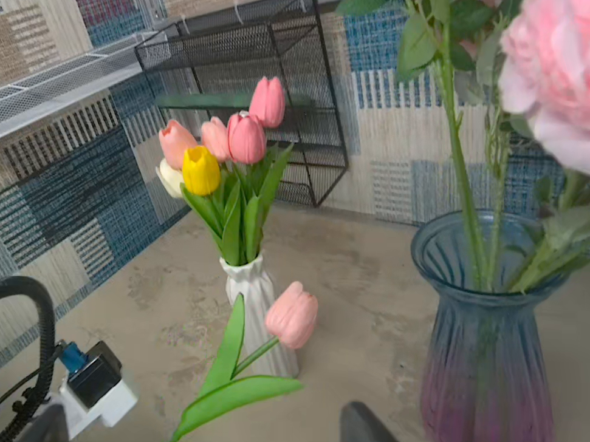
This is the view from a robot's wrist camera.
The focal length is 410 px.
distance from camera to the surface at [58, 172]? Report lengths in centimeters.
73.0cm.
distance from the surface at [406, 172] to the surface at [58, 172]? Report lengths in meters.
0.648m.
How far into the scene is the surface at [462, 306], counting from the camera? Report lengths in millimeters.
357mm.
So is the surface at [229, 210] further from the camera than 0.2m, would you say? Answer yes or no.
Yes.
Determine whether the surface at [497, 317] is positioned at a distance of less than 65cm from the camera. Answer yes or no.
Yes.
